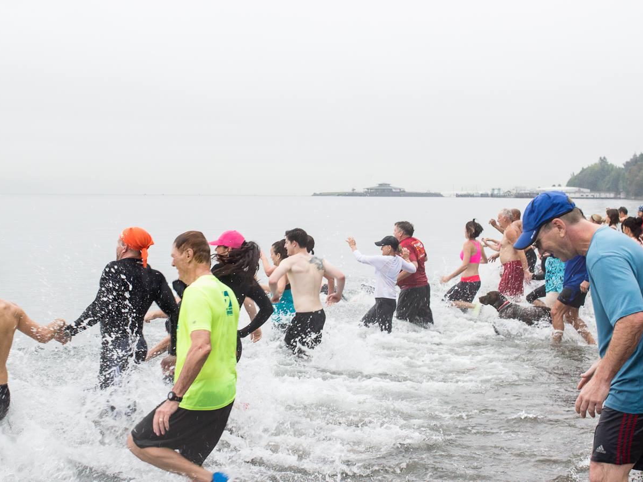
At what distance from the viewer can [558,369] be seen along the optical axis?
9092 mm

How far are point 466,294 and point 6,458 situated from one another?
9.75 m

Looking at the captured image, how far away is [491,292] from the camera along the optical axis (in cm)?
1248

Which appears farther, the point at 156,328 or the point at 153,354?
the point at 156,328

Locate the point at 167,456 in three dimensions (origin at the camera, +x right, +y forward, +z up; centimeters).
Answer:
(-96, 402, -134)

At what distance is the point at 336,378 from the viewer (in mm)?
8522

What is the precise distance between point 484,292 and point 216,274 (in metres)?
14.4

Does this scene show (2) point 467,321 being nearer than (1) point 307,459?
No

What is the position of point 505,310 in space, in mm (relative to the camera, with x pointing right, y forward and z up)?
(3369, 11938, -1282)

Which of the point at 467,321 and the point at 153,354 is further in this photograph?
the point at 467,321

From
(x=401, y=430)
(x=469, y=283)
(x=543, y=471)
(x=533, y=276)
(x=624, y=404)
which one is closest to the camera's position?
(x=624, y=404)

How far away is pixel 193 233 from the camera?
14.2 ft

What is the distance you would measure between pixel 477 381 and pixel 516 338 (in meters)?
3.19

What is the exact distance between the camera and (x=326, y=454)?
5764mm

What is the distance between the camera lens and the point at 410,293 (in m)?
11.7

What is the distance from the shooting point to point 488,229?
6439 cm

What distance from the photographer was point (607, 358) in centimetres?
315

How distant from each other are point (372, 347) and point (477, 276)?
3.73 m

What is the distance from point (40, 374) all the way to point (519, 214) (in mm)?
9094

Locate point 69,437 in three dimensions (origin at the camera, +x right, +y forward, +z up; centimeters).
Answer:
(-232, 593, -181)

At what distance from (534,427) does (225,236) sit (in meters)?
3.62

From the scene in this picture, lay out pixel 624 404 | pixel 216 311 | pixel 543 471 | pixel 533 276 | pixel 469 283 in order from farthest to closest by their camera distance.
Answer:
pixel 533 276 > pixel 469 283 > pixel 543 471 > pixel 216 311 > pixel 624 404

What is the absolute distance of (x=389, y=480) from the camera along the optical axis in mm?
5283
